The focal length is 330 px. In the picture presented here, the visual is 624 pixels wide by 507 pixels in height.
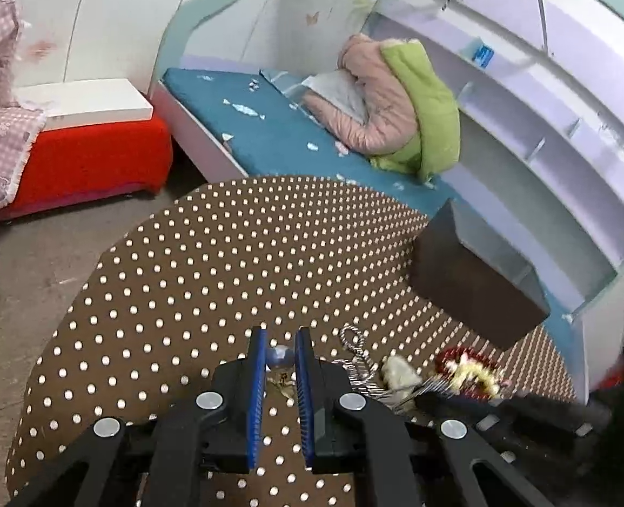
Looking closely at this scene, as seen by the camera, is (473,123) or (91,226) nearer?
(91,226)

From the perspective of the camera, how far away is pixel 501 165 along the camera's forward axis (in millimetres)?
1457

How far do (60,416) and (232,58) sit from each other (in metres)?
1.571

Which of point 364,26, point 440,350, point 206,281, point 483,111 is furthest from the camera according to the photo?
point 364,26

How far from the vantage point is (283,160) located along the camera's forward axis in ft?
3.250

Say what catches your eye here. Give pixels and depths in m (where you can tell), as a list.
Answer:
- red stool (91,160): 0.856 m
- blue bed (280,128): 1.150 m
- chain (358,355)
- pearl earring (281,357)
- polka-dot table (199,284): 0.199 m

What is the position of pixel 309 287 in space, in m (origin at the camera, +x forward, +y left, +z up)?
(0.244, 0.002, -0.025)

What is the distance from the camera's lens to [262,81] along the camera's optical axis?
1.438m

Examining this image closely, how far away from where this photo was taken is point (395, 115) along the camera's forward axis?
1.195 m

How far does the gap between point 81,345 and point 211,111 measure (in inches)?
41.39

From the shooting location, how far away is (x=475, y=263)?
0.266 meters

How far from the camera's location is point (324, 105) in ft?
4.332

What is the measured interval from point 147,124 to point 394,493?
45.51 inches

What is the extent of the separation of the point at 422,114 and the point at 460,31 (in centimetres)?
75.3

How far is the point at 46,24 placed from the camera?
0.626m

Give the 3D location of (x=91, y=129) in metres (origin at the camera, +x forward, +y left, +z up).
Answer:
(0.797, 0.664, 0.383)

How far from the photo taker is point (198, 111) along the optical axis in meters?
1.004

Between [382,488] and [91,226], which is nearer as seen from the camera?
[382,488]
